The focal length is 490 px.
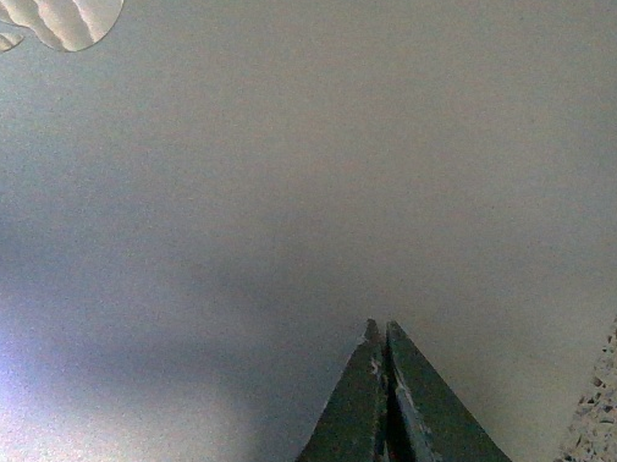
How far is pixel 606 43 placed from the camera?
0.406 ft

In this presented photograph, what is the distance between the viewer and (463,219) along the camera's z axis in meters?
0.11

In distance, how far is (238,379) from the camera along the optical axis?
0.327 ft

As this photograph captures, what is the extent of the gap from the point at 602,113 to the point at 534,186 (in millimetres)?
30

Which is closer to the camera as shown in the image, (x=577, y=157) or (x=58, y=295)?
(x=58, y=295)

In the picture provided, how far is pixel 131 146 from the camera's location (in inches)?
4.12

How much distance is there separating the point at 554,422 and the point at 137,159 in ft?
0.38

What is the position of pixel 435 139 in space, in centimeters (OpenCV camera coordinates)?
(3.0, -2.2, 11.4)

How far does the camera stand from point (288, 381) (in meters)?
0.10

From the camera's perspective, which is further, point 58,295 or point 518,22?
point 518,22

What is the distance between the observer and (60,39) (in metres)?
0.11

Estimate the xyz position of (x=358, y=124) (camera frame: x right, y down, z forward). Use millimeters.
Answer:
(12, -25, 112)

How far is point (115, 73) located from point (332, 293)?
67 mm

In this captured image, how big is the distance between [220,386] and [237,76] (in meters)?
0.07

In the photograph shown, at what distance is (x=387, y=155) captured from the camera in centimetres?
11.2

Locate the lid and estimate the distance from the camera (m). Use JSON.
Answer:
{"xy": [340, 146], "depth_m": 0.111}

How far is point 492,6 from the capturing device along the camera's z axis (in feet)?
0.39
